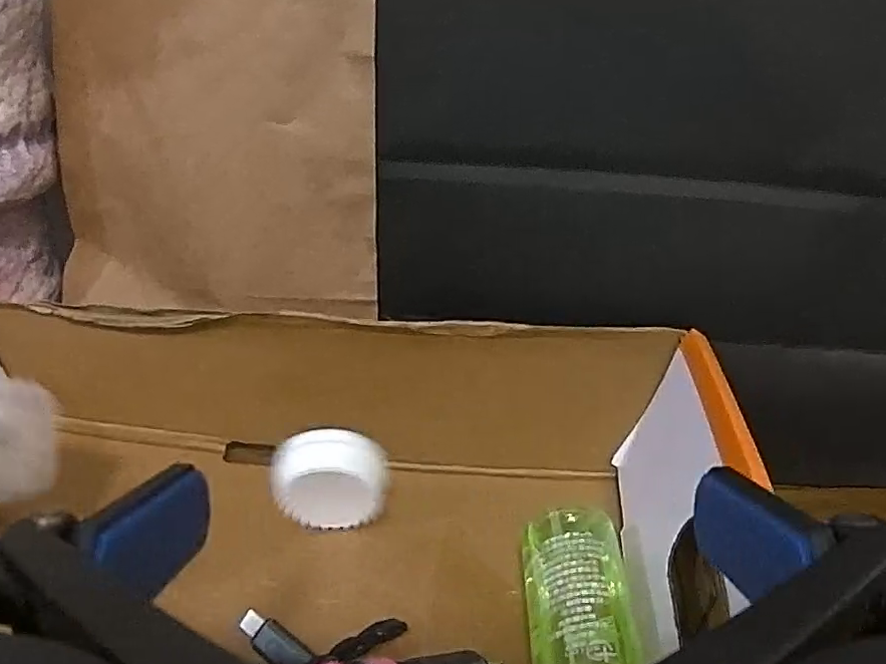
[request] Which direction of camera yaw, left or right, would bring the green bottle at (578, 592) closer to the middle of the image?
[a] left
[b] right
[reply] [b] right
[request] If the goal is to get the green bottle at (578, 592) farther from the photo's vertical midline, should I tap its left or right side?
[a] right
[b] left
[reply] [b] left
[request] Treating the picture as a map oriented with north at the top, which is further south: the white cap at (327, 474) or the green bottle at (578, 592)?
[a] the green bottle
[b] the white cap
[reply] [a] the green bottle
